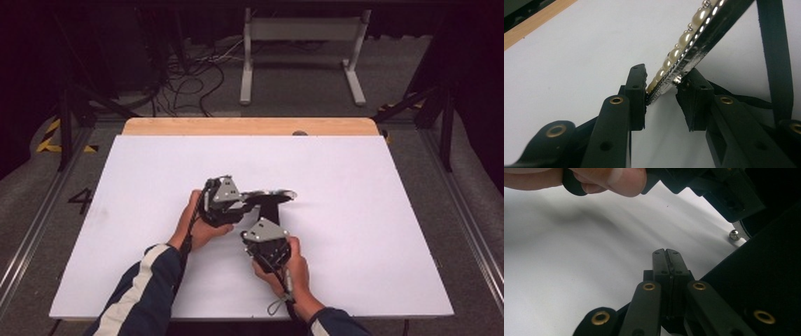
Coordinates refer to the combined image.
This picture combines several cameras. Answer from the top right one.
### Checking: how far is the point at (691, 121) from my camera right now?
A: 14.3 cm B: 8.9 cm
B: 8.9 cm

### Please determine how far apart the point at (528, 133) and the point at (664, 41) are.
A: 19.3 cm B: 29.2 cm
A: 19.3 cm

### So how much further back is the point at (536, 101) than the point at (679, 98), then?
A: 6.1 cm B: 4.2 cm
A: 6.1 cm

### Quick one: depth of the point at (626, 16)?
A: 26.6 cm B: 15.8 cm
A: 26.6 cm

### What depth does the camera see the point at (664, 41) at?
A: 12.7 cm B: 21.7 cm C: 37.1 cm D: 7.4 cm
B: 21.7 cm

